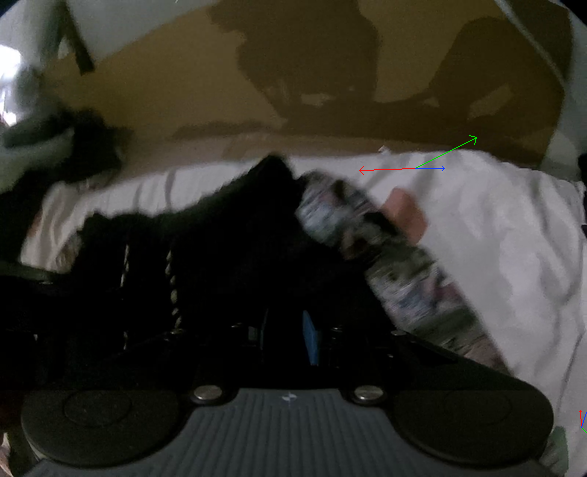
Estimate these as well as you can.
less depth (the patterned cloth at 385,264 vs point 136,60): The patterned cloth at 385,264
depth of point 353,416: 0.05 meters
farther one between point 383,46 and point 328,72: Point 328,72
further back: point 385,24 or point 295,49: Point 295,49
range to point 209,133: 0.42 meters
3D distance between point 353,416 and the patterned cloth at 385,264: 0.13 meters
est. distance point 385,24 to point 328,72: 0.09 meters
